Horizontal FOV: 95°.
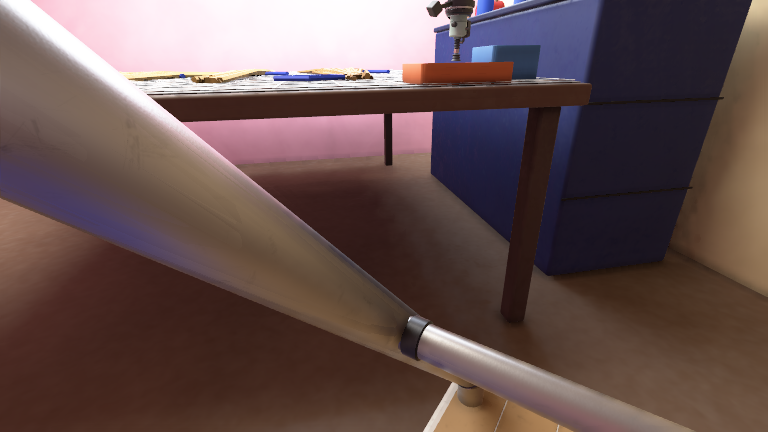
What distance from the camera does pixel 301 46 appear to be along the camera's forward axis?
276.8cm

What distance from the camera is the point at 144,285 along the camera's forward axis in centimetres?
136.0

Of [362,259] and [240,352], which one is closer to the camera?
[240,352]

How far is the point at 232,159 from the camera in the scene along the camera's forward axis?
2.99 m

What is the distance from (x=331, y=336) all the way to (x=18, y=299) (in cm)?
119.2

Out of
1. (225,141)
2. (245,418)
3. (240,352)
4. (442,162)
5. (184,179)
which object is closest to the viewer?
(184,179)

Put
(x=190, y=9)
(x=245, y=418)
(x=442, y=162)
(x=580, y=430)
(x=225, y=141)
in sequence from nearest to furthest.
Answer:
(x=580, y=430), (x=245, y=418), (x=442, y=162), (x=190, y=9), (x=225, y=141)

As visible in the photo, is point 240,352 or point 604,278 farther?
point 604,278

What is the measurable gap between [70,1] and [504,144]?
301.2 cm

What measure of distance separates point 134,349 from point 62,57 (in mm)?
1241

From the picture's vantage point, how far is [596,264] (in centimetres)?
138.6

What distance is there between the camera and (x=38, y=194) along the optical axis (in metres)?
0.10

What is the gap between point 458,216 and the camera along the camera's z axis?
192.2 centimetres

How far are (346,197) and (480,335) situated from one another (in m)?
1.35

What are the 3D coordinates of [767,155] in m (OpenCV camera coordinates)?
(1.300, -0.205, 1.196)

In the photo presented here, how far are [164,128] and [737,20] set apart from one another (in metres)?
1.64

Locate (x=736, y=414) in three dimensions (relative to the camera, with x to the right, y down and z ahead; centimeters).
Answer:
(82.8, 46.6, 82.9)

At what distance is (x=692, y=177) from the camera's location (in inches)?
56.80

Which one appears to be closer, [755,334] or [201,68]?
[755,334]

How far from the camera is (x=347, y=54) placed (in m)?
2.85

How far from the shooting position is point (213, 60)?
268.9 centimetres

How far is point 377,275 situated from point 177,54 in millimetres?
2424

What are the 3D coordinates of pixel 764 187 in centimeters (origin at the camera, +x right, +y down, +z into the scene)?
(130.7, -9.8, 121.2)
